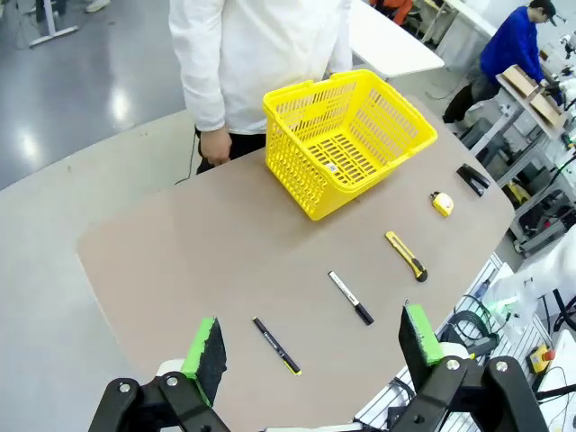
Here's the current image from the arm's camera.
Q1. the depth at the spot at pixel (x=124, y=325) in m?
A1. Around 0.514 meters.

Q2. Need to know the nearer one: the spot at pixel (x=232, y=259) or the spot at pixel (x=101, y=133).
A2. The spot at pixel (x=232, y=259).

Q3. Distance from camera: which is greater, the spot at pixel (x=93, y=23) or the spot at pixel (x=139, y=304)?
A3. The spot at pixel (x=93, y=23).

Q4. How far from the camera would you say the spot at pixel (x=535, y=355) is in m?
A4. Around 0.819 meters.

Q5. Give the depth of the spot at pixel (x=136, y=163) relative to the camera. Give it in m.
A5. Around 1.679 meters.

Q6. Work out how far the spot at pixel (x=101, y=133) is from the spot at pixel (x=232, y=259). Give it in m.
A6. Around 1.610 meters.

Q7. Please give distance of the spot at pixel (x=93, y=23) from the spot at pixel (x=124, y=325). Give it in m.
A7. Around 3.064 meters.

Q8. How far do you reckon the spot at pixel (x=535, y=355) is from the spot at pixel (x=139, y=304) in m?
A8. Around 1.205 meters.

